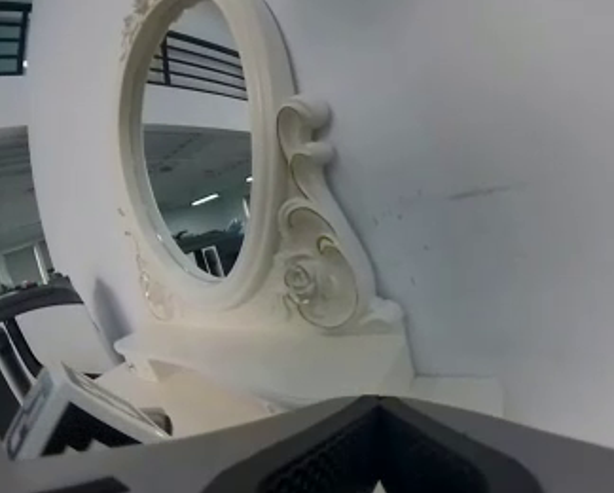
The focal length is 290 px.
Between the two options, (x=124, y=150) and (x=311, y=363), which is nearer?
(x=311, y=363)

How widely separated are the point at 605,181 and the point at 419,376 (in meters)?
0.37

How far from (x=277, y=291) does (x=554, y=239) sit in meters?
0.39

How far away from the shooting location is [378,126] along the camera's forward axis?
34.4 centimetres

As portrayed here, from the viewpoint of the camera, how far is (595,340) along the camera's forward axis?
22.8 centimetres

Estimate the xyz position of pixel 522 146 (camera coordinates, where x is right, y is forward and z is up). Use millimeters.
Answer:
(229, 249, 115)

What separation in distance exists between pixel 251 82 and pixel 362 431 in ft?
1.38

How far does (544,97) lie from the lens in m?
0.22

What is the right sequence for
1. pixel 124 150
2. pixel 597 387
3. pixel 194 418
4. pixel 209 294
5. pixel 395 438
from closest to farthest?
pixel 395 438 < pixel 597 387 < pixel 194 418 < pixel 209 294 < pixel 124 150

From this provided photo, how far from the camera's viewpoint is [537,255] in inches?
10.29

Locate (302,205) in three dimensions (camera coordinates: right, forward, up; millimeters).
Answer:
(-7, 379, 53)

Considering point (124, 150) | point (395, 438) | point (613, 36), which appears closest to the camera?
point (395, 438)

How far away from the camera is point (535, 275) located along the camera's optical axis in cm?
26.6

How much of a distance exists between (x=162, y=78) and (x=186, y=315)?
3.31 m

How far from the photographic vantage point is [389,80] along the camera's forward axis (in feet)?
1.05

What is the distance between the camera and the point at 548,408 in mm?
276

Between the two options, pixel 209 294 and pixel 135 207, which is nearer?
pixel 209 294

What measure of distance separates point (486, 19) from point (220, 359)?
602mm

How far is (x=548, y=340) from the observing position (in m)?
0.27

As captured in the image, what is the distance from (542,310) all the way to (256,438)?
1.163 ft

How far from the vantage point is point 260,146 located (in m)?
0.39

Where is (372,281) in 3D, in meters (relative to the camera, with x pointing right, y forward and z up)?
(0.088, 0.382, -0.048)
